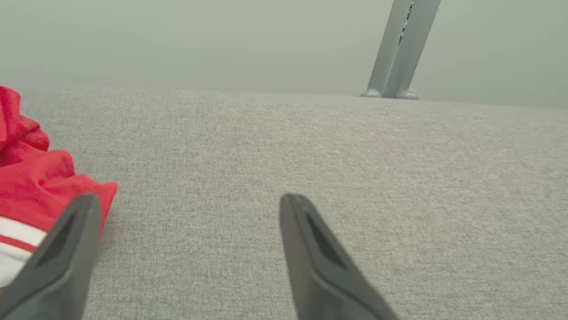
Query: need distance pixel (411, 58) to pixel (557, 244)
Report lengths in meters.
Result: ~0.558 meters
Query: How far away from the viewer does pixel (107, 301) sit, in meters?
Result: ~0.215 meters
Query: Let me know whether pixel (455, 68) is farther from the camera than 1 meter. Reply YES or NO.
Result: NO
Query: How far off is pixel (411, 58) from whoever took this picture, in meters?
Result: ~0.832 meters
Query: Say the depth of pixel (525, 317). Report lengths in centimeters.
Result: ~26.5 centimeters
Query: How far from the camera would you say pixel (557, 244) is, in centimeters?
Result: ~32.2 centimeters
